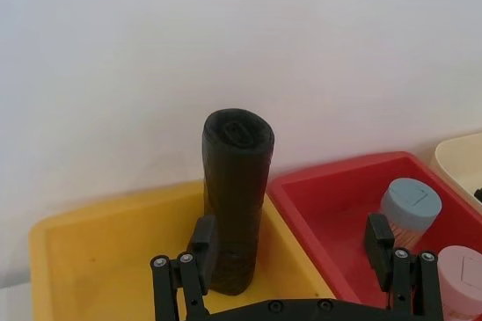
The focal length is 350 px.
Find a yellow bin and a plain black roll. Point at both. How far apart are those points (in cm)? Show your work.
Yellow bin: at (80, 273), depth ≈ 29.1 cm
Plain black roll: at (235, 202), depth ≈ 22.9 cm
Gap across the image ≈ 15.2 cm
Depth gap = 29.1 - 22.9 = 6.2 cm
Straight-line distance = √(gap across the image² + depth gap²) = √(15.2² + 6.2²) = 16.4 cm
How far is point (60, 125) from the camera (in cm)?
23.0
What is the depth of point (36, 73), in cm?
20.3
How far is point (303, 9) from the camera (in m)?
0.246
